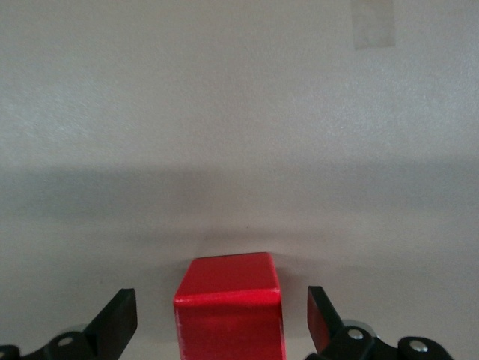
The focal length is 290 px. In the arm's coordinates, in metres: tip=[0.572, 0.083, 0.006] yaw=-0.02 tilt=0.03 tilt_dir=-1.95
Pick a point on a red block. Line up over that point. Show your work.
Red block: pixel (227, 303)
Spot straight below the gripper: (223, 293)
Error right in the image ≈ 0.005 m
Error up in the image ≈ 0.013 m, after correcting for the viewing angle (in raw pixels, the point is below the landing spot)
Image right, in the arm's axes = (cos(yaw), sin(yaw)) = (cos(-0.02), sin(-0.02)) = (1.000, -0.020)
Image up, in the arm's axes = (-sin(yaw), cos(yaw)) = (0.020, 1.000)
Move = error right × image right + error up × image up = 0.005 × (1.000, -0.020) + 0.013 × (0.020, 1.000) = (0.005, 0.013) m
Target = tip + move = (0.572, 0.083) + (0.005, 0.013) = (0.577, 0.096) m
Length of the move = √(0.005² + 0.013²) = 0.014 m
Lined up already (within 0.02 m)? 0.014 < 0.02, so yes
